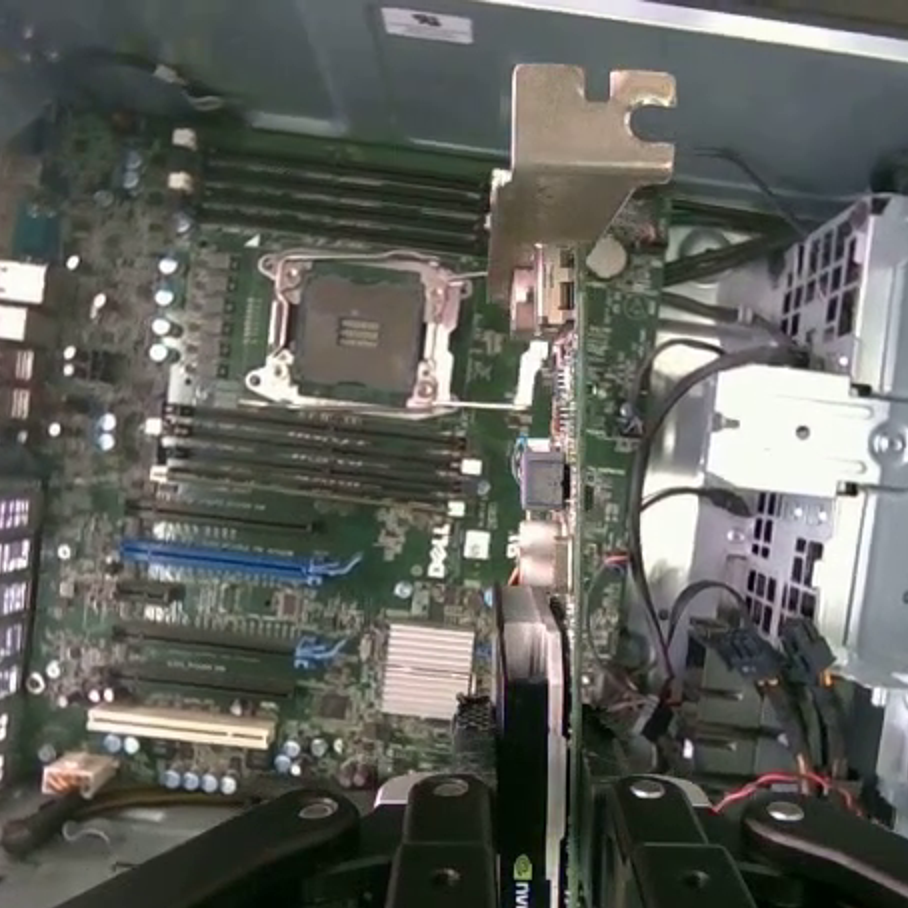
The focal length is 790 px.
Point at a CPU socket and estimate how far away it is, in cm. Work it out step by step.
Position in the image: (365, 321)
Edge pixels: (270, 324), (448, 337)
Size in pixels = √((448 − 270)² + (337 − 324)²) = 178 px
True size ≈ 8.6 cm
Depth = focal length × true size / size in pixels = 790 × 8.6 / 178 = 38.2 cm
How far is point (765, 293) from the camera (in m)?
0.406
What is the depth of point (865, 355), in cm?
31.0
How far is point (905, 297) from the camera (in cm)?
30.7
